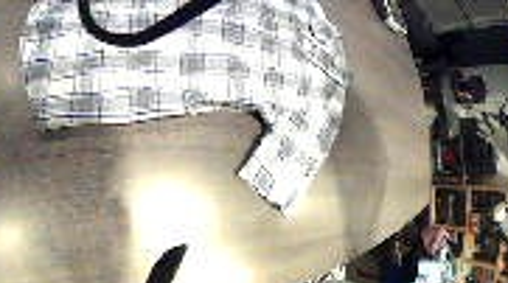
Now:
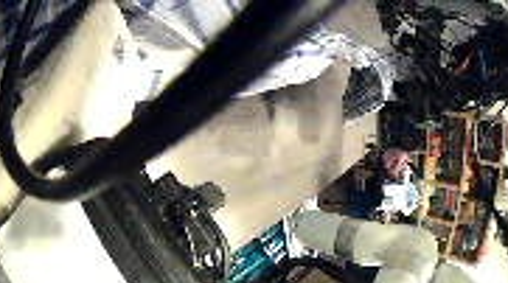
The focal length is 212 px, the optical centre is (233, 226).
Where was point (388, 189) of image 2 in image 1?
[423, 266]
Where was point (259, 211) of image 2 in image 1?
[284, 272]
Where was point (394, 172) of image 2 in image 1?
[431, 249]
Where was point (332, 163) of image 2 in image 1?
[364, 235]
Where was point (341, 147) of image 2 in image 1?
[372, 222]
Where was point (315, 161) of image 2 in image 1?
[344, 233]
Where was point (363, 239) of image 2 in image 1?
out of view
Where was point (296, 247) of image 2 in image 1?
out of view
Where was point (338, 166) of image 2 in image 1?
[367, 240]
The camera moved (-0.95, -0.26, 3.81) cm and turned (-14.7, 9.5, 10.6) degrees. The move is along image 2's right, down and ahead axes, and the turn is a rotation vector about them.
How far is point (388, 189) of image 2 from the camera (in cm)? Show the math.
In image 1: (423, 266)
Lens distortion: too large to triangulate
Depth ≈ 130.9 cm
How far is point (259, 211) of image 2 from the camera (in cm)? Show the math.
In image 1: (284, 272)
Lens distortion: small
Corrected for the turn = (284, 272) rotated by (14.7, -9.5, -10.6) degrees = (250, 210)
Shift in x = 250 − 259 = -9 px, too small to triangulate
Depth ≈ 31.9 cm
